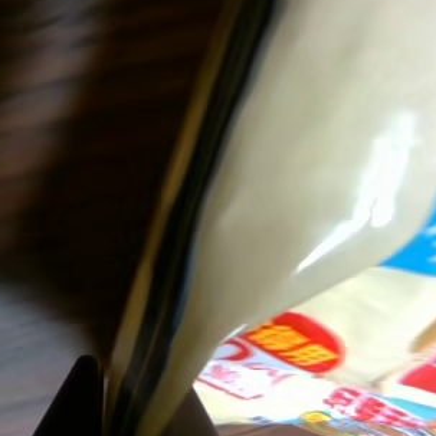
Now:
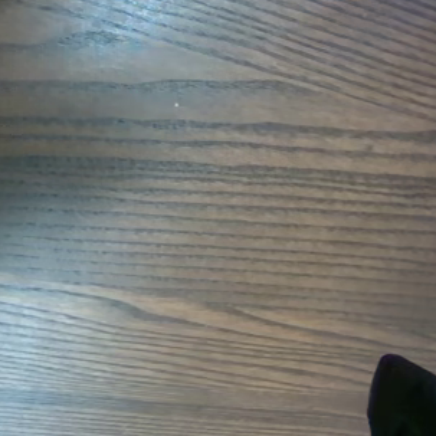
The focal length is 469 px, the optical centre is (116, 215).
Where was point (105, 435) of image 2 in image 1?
out of view
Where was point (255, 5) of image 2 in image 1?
out of view
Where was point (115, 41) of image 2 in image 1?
out of view
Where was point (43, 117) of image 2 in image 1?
out of view
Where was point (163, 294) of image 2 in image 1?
out of view
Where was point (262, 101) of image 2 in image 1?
out of view
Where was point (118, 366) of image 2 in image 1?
out of view
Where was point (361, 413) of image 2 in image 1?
on the gripper
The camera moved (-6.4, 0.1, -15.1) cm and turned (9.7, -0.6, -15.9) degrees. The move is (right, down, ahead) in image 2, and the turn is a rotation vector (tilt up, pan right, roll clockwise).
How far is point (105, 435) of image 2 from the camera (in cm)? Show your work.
In image 1: out of view, so can't triangulate
Depth by eye ≈ 28.8 cm
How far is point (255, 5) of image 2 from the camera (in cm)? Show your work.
In image 1: out of view, so can't triangulate
Depth by eye ≈ 19.4 cm
